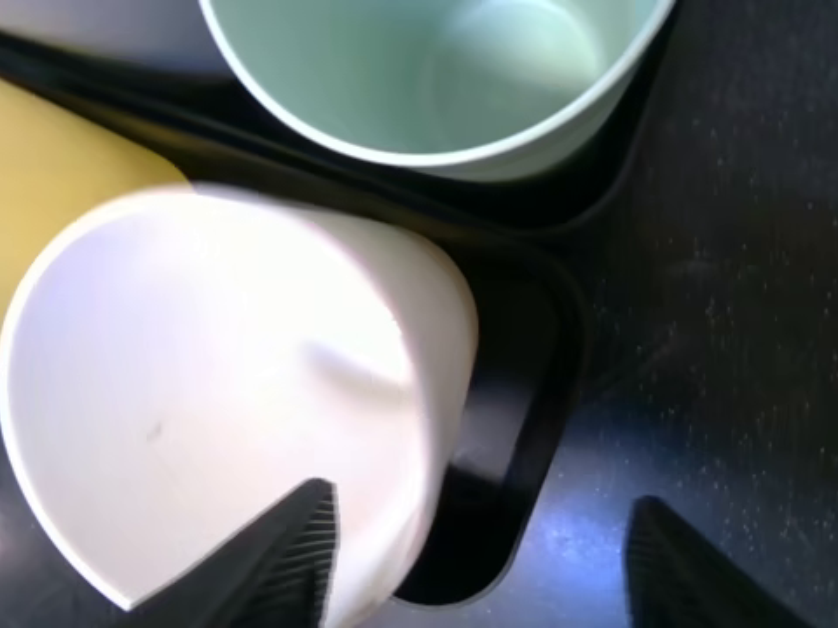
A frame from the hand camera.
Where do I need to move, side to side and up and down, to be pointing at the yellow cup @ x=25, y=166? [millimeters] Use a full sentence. Getting the TCP in line with the yellow cup @ x=25, y=166 takes 89 mm to the left and 48 mm up.
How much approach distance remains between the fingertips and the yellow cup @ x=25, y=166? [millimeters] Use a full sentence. The fingertips would draw level with the yellow cup @ x=25, y=166 after a forward move of 37 mm.
